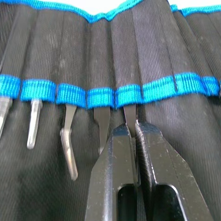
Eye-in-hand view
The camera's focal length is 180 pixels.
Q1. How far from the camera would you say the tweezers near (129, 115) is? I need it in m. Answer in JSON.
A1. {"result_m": 0.103}

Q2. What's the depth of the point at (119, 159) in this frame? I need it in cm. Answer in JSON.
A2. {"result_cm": 6.7}

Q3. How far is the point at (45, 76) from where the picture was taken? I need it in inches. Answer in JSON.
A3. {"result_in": 4.3}

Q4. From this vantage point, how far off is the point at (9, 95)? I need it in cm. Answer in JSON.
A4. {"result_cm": 10.0}

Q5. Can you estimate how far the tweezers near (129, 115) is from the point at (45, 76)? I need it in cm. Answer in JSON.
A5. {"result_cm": 5.5}

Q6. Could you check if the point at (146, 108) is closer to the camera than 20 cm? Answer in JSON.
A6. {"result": true}

